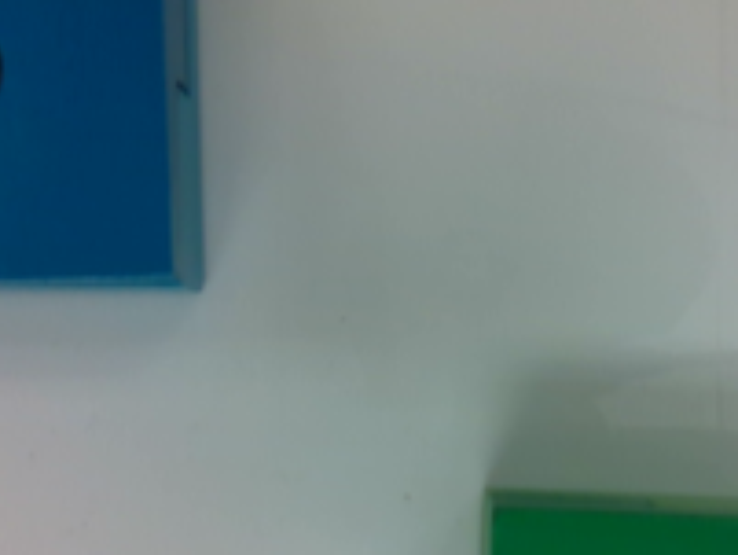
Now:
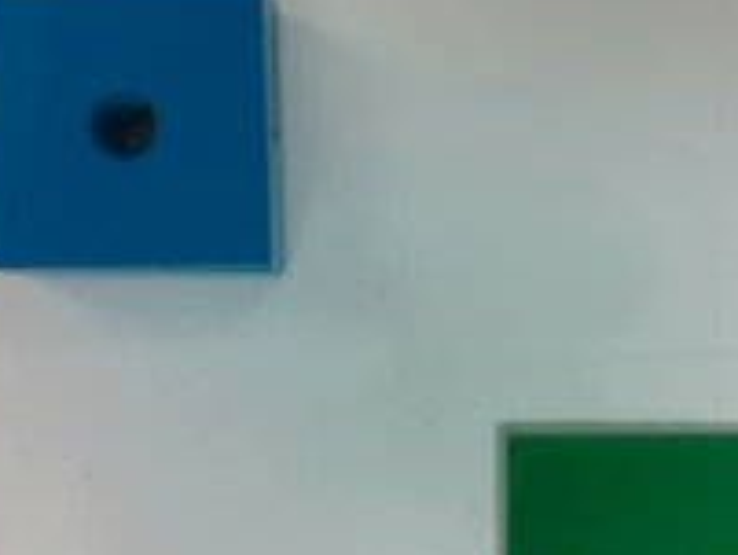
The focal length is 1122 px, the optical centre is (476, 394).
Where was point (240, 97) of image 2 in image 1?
[126, 30]
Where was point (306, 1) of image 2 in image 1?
out of view
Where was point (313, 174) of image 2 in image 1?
[244, 147]
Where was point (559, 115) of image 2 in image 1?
[589, 64]
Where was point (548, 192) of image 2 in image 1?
[574, 172]
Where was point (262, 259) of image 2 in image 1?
[161, 269]
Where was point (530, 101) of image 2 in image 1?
[548, 43]
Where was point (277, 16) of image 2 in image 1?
out of view
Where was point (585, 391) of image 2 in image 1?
[625, 449]
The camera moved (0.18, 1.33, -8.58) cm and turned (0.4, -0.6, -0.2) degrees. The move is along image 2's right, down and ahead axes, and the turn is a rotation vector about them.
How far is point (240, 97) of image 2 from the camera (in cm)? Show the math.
Match in image 1: (126, 30)
Lens distortion: small
Corrected for the turn = (126, 30) rotated by (-0.4, 0.6, 0.2) degrees = (141, 39)
Disparity in x = 141 - 240 = -99 px
Pixels from centre = 141 - 476 = -335 px
Depth = (focal length × move right - pixels from centre × move ahead) / disparity = (1122 × 0.18 - (-335) × (-8.58)) / (-99) = (201.96 - 2874.3) / (-99) = -2672.34 / (-99) = 27.0 cm
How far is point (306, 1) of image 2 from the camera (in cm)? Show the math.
Match in image 1: out of view, so can't triangulate
Depth ≈ 29.9 cm
